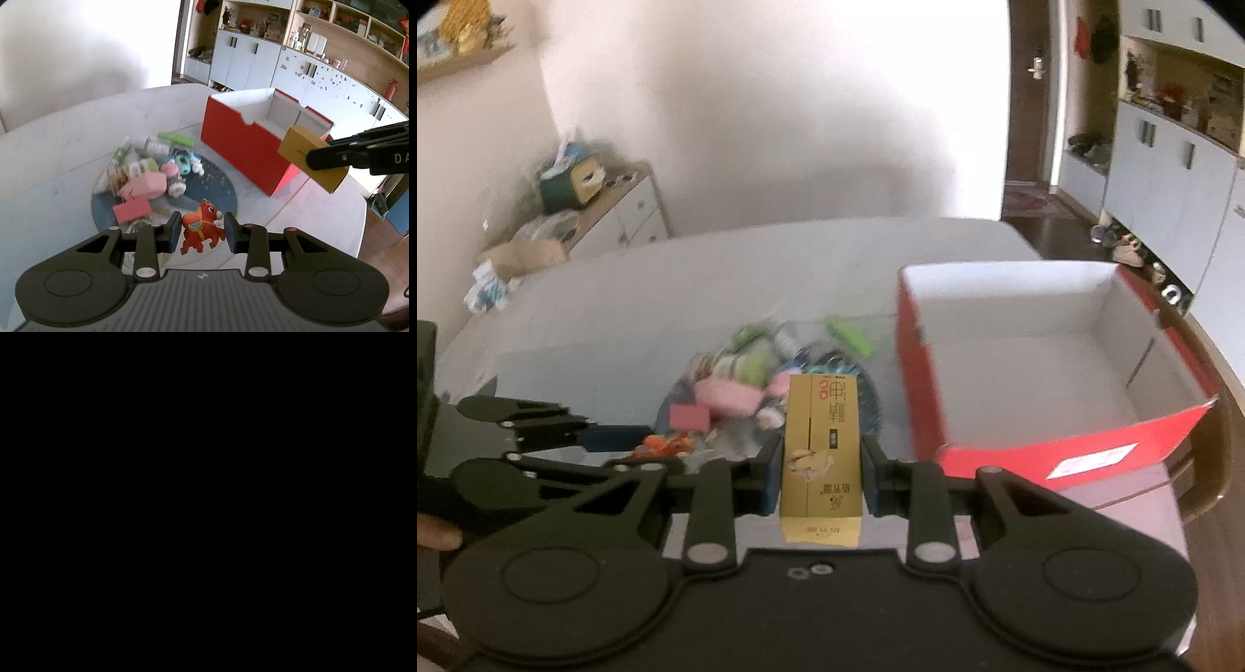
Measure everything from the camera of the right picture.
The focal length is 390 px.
Between the point at <1057, 139> and the yellow carton seen at <822, 444>, what's closest to the camera? -> The yellow carton seen at <822, 444>.
How far is the point at <647, 177> from me, looking through this camera? -> 1121 millimeters.
In this picture, how far from the camera is the point at <875, 531>? -> 291 millimeters.
How far would I have to move to get from the yellow carton seen at <822, 444> to the point at <1057, 139> in a straight line? -> 3128 millimeters.
